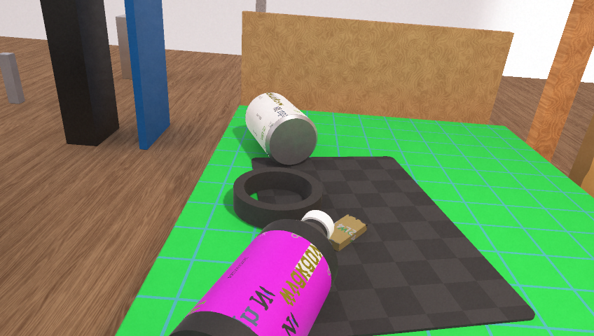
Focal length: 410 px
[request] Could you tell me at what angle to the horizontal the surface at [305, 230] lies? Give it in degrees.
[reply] 13
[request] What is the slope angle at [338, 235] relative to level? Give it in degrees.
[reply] 0
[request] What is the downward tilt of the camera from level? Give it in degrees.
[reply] 26
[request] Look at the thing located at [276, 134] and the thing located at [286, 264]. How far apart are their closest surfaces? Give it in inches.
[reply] 6.9
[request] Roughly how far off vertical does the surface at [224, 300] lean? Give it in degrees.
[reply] 77
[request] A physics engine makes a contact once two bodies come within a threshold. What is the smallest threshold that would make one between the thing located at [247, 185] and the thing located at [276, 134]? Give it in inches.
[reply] 1.6
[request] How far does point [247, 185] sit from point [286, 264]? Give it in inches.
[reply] 8.4
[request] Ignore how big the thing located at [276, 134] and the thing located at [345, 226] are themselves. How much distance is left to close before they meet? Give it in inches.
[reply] 5.5
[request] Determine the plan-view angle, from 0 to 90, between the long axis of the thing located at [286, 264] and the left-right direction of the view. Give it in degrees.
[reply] 68
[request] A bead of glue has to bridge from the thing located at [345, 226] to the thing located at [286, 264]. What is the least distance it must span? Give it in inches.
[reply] 0.9
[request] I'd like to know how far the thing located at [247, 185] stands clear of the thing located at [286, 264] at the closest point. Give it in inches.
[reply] 1.5
